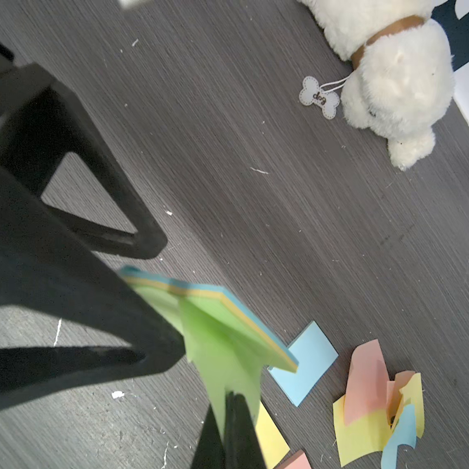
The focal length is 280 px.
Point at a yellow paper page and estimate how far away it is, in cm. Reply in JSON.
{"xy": [363, 437], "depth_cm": 32.8}
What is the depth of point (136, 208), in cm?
13.6
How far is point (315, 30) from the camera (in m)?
0.363
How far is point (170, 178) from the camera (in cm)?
30.0
